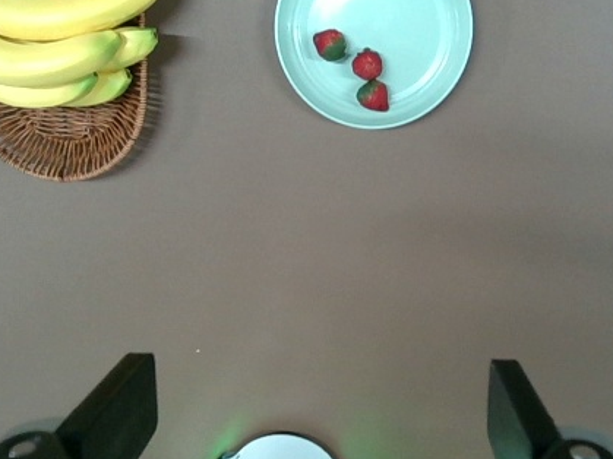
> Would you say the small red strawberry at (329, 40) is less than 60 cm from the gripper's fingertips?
Yes.
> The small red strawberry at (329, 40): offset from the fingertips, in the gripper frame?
Left: 1.9 cm, up: 16.2 cm, forward: 41.5 cm.
